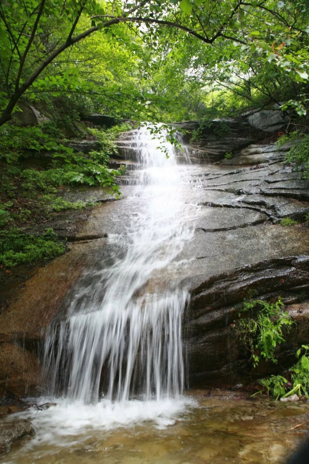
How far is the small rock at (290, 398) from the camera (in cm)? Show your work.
Edge pixels: (280, 401), (298, 396)
Real span ~ 25.0 cm
Apparent span = sqrt((298 - 280)**2 + (401 - 396)**2) = 19 px
Focal length ~ 240 px
Distance from the camera = focal length * real span / apparent span = 240 * 25.0 / 19 = 315.8 cm
